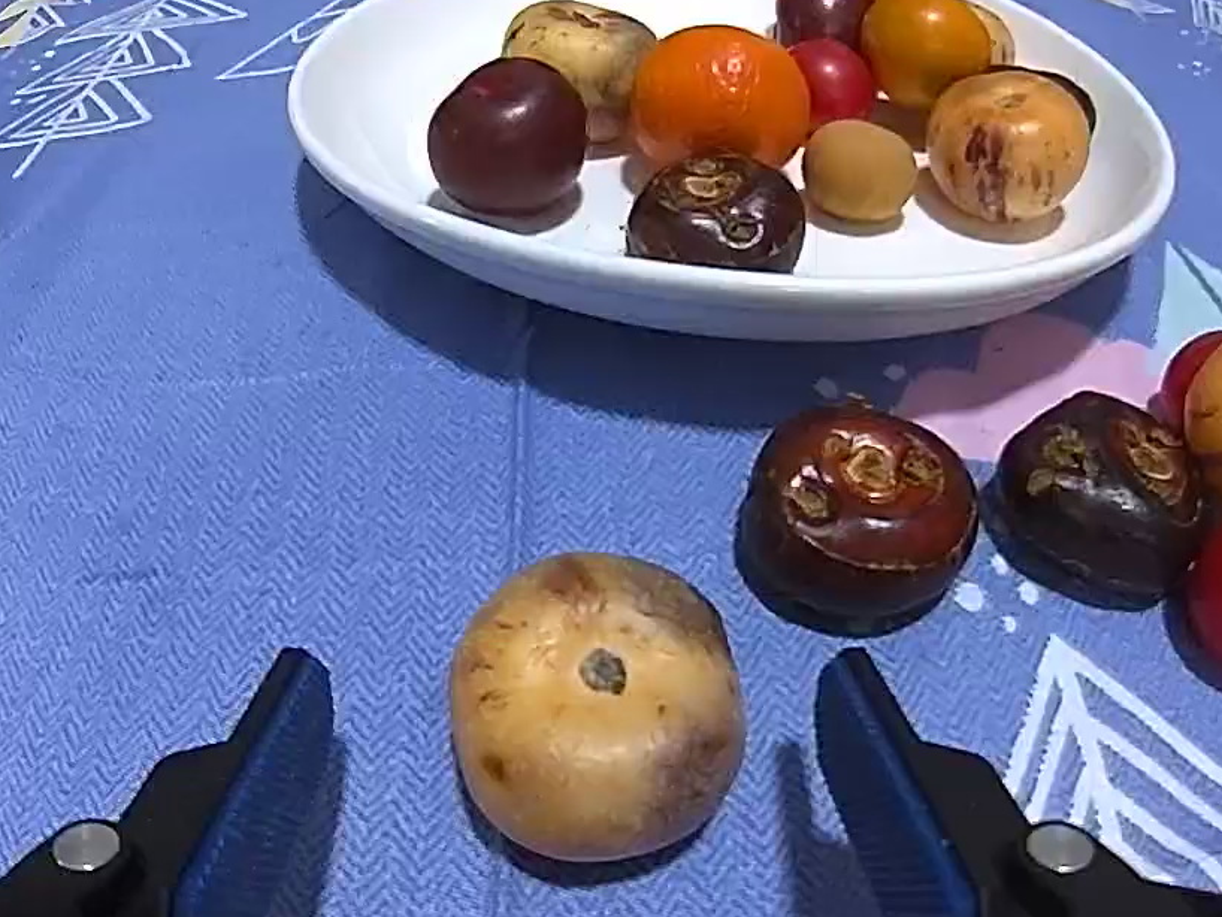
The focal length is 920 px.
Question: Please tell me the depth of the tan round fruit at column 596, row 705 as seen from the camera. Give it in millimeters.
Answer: About 115 mm.

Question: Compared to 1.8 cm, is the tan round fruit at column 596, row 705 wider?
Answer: Yes.

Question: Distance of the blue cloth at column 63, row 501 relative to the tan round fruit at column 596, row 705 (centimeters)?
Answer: About 12.8 cm.

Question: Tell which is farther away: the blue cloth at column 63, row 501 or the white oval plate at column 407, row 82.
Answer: The white oval plate.

